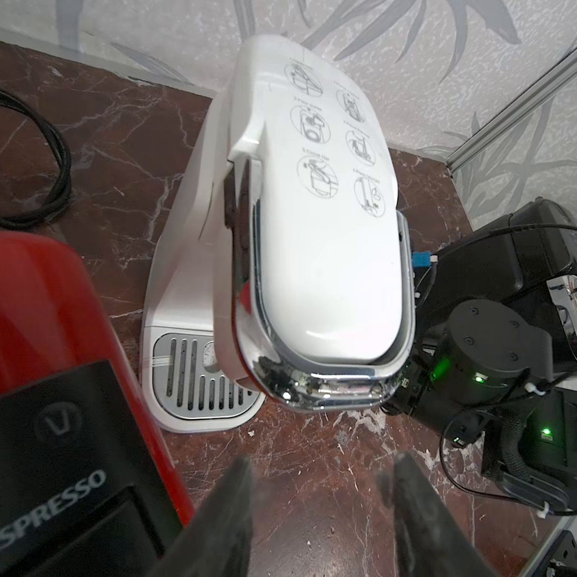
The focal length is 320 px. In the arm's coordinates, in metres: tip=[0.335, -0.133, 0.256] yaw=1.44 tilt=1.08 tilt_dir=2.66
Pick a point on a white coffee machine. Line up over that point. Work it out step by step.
White coffee machine: at (279, 311)
Where the gripper would land: (167, 476)
Error right in the picture: about -0.009 m (as if seen from straight overhead; perspective puts the point's pixel right of the landing spot)
Error up in the picture: about 0.054 m
Picture right, in the arm's axes = (cos(yaw), sin(yaw)) = (cos(1.44), sin(1.44)) = (0.130, 0.991)
Picture up, in the arm's axes = (-sin(yaw), cos(yaw)) = (-0.991, 0.130)
Move = error right * picture right + error up * picture up = -0.009 * (0.130, 0.991) + 0.054 * (-0.991, 0.130) = (-0.055, -0.002) m
New position = tip + move = (0.335, -0.133) + (-0.055, -0.002) = (0.280, -0.135) m
Distance to move = sqrt((-0.055)^2 + (-0.002)^2) = 0.055 m
Already lined up (within 0.02 m)? 0.055 >= 0.02, so no
